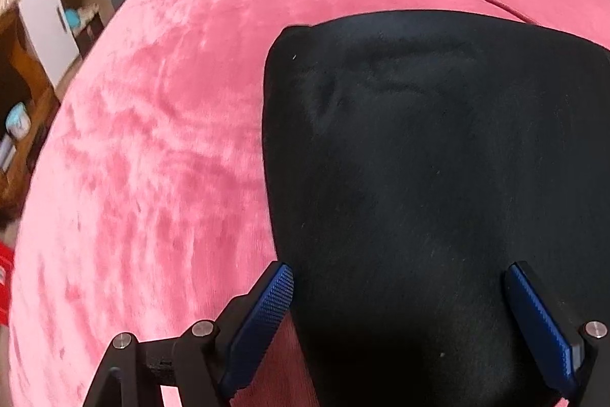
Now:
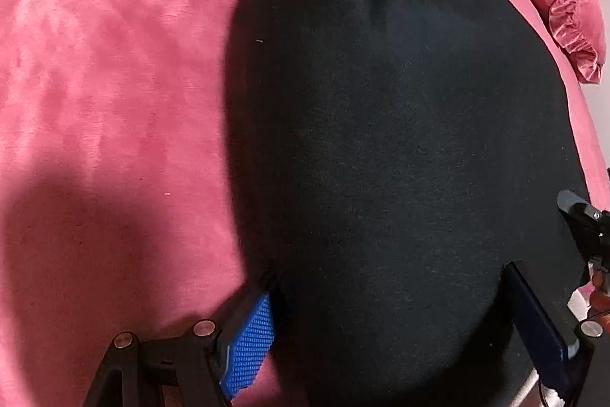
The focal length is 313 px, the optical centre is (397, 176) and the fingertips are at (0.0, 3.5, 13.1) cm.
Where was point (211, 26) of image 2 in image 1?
[252, 157]
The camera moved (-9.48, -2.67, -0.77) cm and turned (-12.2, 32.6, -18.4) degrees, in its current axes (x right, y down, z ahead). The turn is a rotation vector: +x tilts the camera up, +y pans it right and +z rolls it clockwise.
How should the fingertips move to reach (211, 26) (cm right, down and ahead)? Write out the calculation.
Match in image 1: (252, 157)
Lens distortion: significant, but it mostly cancels in the depth
Without the rotation = (252, 157) rotated by (12.2, -32.6, 18.4) degrees = (-74, -77)
Parallax in x = -74 − 211 = -285 px
Pixels from centre = -74 − 397 = -471 px
Depth = (focal length × move right − pixels from centre × move ahead) ÷ parallax = (313 × (-9.48) − (-471) × (-0.77)) ÷ (-285) = (-2967.24 − 362.67) ÷ (-285) = -3329.91 ÷ (-285) = 11.7 cm
Right of the camera ≈ -8.9 cm
Down from the camera ≈ -7.1 cm
Offset = (right, down, depth) − fingertips = (-8.9, -7.1, 11.7) − (0.0, 3.5, 13.1) = (-8.9, -10.6, -1.4) cm
If I closed now, would that point be between the fingertips? no
